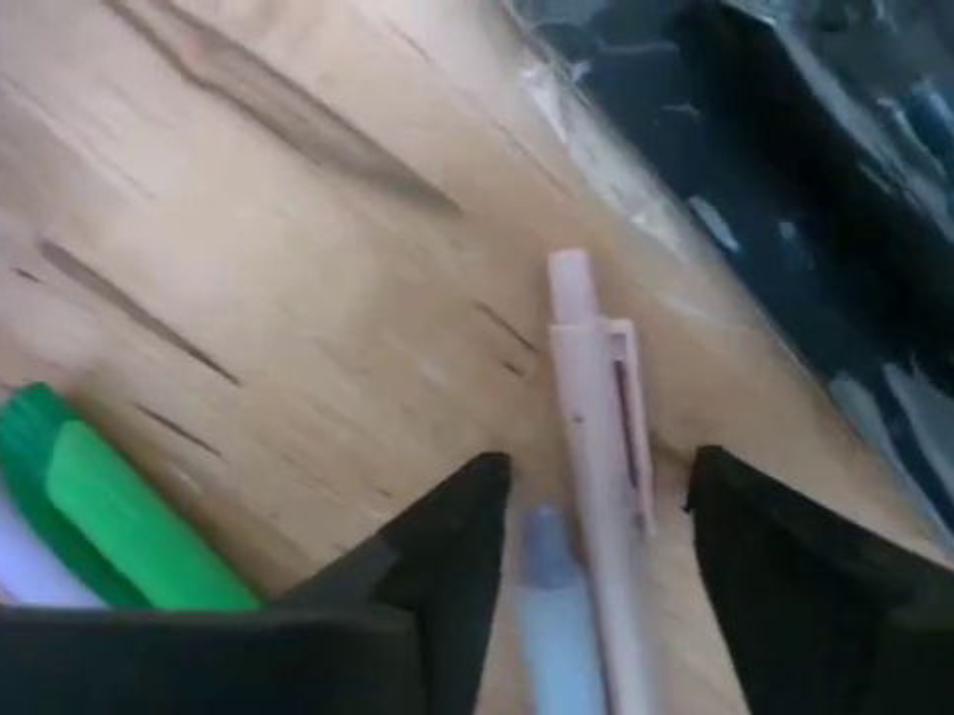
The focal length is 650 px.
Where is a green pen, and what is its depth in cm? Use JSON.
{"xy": [64, 469], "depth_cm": 10.0}
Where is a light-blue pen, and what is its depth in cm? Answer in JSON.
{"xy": [555, 602], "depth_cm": 11.4}
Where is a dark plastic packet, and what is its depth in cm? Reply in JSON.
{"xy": [877, 140], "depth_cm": 9.5}
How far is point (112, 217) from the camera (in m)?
0.100
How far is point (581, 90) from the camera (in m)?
0.095
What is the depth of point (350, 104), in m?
0.097
